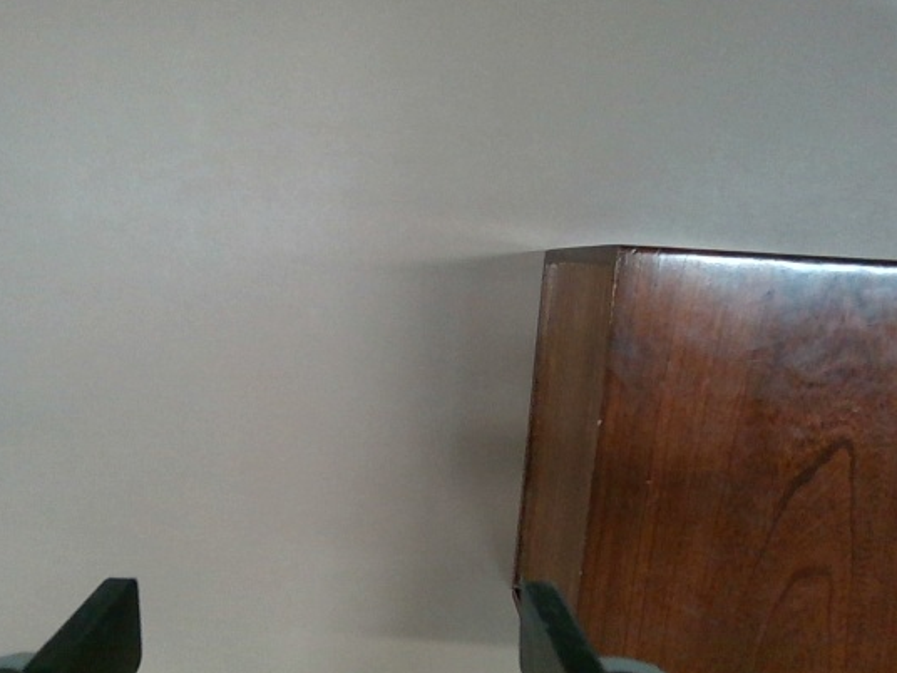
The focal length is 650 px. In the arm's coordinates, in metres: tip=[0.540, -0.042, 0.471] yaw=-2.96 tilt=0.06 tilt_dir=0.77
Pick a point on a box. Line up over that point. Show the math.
Box: pixel (733, 514)
Where the gripper would land: (386, 372)
Error right in the picture ≈ 0.237 m
Error up in the picture ≈ -0.071 m
Picture right, in the arm's axes = (cos(yaw), sin(yaw)) = (cos(-2.96), sin(-2.96)) = (-0.984, -0.181)
Picture up, in the arm's axes = (-sin(yaw), cos(yaw)) = (0.181, -0.984)
Move = error right × picture right + error up × picture up = 0.237 × (-0.984, -0.181) + (-0.071) × (0.181, -0.984) = (-0.246, 0.027) m
Target = tip + move = (0.540, -0.042) + (-0.246, 0.027) = (0.294, -0.015) m
Distance to move = √((-0.246)² + 0.027²) = 0.247 m
Already lined up (within 0.02 m)? 0.247 ≥ 0.02, so no
